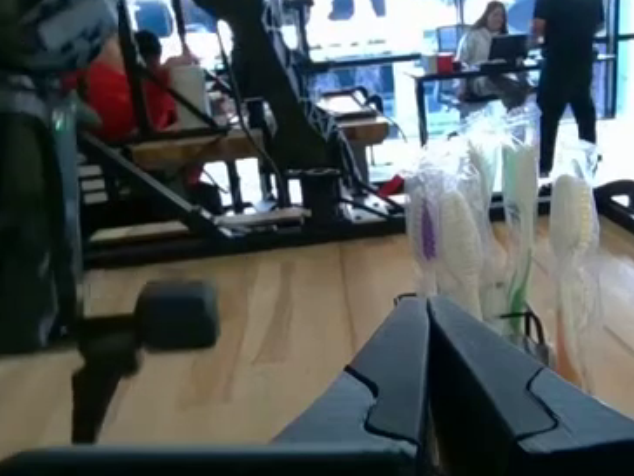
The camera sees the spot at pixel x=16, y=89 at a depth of 288 millimeters.
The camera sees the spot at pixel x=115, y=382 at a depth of 315 millimeters.
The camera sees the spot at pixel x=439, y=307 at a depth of 98 millimeters.
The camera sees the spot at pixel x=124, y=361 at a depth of 310 millimeters.
